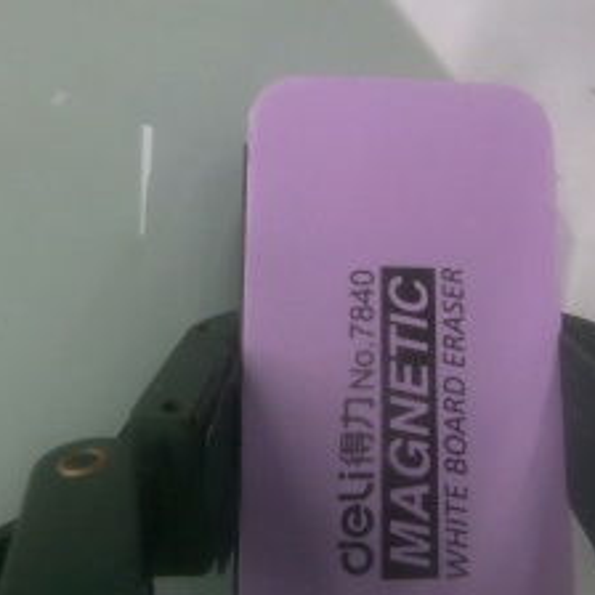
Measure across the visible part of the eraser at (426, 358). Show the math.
Real span ≈ 4.3 cm
Endpoints: (243, 358), (556, 358)
Apparent span = 556 - 243 = 313 px
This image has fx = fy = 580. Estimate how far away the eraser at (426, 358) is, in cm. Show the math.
Depth = focal length * real span / apparent span = 580 * 4.3 / 313 = 8.0 cm
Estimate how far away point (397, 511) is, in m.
0.074
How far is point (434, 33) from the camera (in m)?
0.301
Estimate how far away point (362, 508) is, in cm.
7.3
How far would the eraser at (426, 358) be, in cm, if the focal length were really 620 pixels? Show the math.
Depth = focal length * real span / apparent span = 620 * 4.3 / 313 = 8.5 cm
